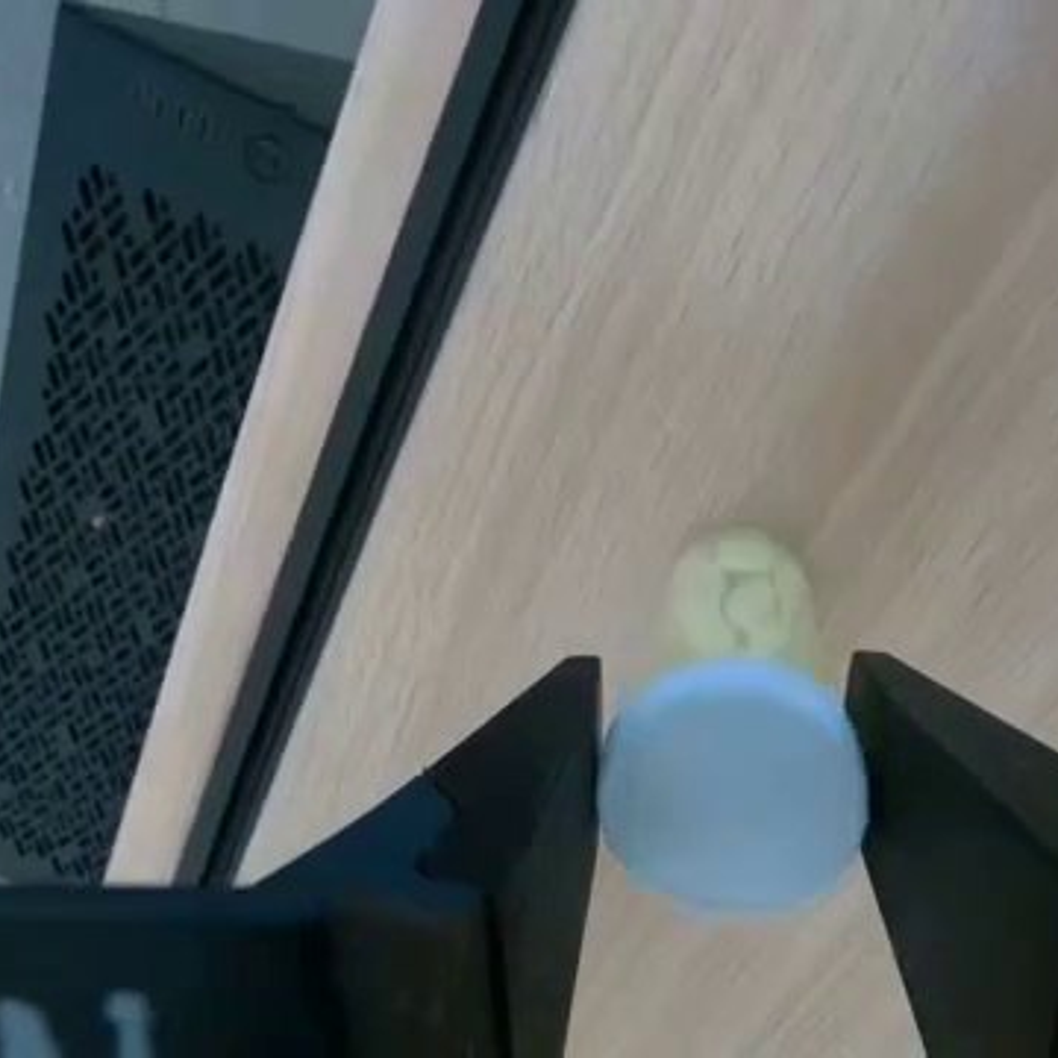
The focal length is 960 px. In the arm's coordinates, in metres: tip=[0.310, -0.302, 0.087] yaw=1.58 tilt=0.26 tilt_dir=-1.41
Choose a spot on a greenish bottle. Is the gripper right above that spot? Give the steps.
Greenish bottle: pixel (736, 771)
Going straight down, the gripper lands at: (728, 695)
Offset right in the picture ~ 0.004 m
Offset up in the picture ~ 0.003 m
Picture right, in the arm's axes = (cos(yaw), sin(yaw)) = (cos(1.58), sin(1.58)) = (-0.009, 1.000)
Picture up, in the arm's axes = (-sin(yaw), cos(yaw)) = (-1.000, -0.009)
Move = offset right * picture right + offset up * picture up = 0.004 * (-0.009, 1.000) + 0.003 * (-1.000, -0.009) = (-0.003, 0.004) m
Target = tip + move = (0.310, -0.302) + (-0.003, 0.004) = (0.307, -0.298) m
Length of the move = sqrt((-0.003)**2 + 0.004**2) = 0.005 m
Lined up (within 0.02 m)? 0.005 < 0.02, so yes
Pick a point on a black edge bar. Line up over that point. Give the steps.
Black edge bar: pixel (392, 383)
Going straight down, the gripper lands at: (728, 695)
Offset right in the picture ~ -0.060 m
Offset up in the picture ~ 0.024 m
Picture right, in the arm's axes = (cos(yaw), sin(yaw)) = (cos(1.58), sin(1.58)) = (-0.009, 1.000)
Picture up, in the arm's axes = (-sin(yaw), cos(yaw)) = (-1.000, -0.009)
Move = offset right * picture right + offset up * picture up = -0.060 * (-0.009, 1.000) + 0.024 * (-1.000, -0.009) = (-0.023, -0.060) m
Target = tip + move = (0.310, -0.302) + (-0.023, -0.060) = (0.287, -0.362) m
Length of the move = sqrt((-0.023)**2 + (-0.060)**2) = 0.064 m
Lined up to begin with (within 0.02 m)? 0.064 >= 0.02, so no
